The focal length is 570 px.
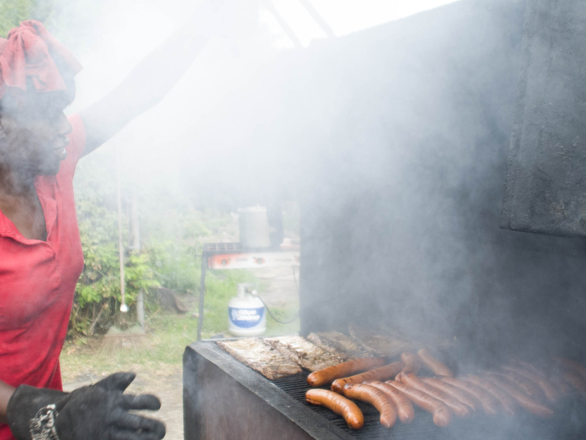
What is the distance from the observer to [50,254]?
158cm

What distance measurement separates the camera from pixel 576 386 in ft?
7.16

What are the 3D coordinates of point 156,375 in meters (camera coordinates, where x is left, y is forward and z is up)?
(1.40, 5.69, -1.59)

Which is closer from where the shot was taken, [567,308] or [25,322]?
[25,322]

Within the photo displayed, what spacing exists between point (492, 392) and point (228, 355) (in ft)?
3.84

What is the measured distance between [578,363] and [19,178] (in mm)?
2132

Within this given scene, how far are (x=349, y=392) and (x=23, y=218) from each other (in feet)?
4.50

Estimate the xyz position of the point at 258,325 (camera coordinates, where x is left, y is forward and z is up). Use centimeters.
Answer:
(38, 610, -113)

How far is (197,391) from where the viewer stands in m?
2.84

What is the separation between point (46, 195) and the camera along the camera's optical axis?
1.70 metres

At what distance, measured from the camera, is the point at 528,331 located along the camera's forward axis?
2.52m

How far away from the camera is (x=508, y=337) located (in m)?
2.58

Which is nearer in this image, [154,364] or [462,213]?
[462,213]

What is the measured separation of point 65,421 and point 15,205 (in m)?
0.67

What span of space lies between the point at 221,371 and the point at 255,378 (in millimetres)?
203

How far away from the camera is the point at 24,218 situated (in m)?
1.61

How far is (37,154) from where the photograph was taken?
154 centimetres

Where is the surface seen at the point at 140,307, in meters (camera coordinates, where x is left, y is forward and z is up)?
(1.82, 6.65, -1.05)

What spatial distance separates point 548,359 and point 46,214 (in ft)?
6.60

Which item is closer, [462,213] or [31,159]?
[31,159]

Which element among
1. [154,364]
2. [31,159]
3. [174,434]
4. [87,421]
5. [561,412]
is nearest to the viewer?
[87,421]

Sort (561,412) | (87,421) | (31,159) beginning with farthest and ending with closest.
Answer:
1. (561,412)
2. (31,159)
3. (87,421)

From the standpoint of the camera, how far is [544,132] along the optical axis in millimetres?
1401
